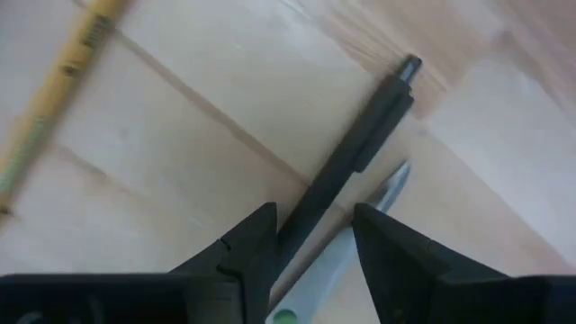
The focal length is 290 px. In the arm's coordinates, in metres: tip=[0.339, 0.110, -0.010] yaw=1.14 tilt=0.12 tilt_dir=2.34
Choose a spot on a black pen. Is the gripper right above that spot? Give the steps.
Black pen: pixel (361, 148)
Going straight down, the gripper lands at: (315, 210)
Error right in the picture ≈ 0.017 m
Error up in the picture ≈ 0.024 m
Picture right, in the arm's axes = (cos(yaw), sin(yaw)) = (cos(1.14), sin(1.14)) = (0.418, 0.909)
Picture up, in the arm's axes = (-sin(yaw), cos(yaw)) = (-0.909, 0.418)
Move = error right · picture right + error up · picture up = 0.017 · (0.418, 0.909) + 0.024 · (-0.909, 0.418) = (-0.015, 0.025) m
Target = tip + move = (0.339, 0.110) + (-0.015, 0.025) = (0.324, 0.135) m
Length of the move = √((-0.015)² + 0.025²) = 0.029 m
Lined up (within 0.02 m)? 0.029 ≥ 0.02, so no
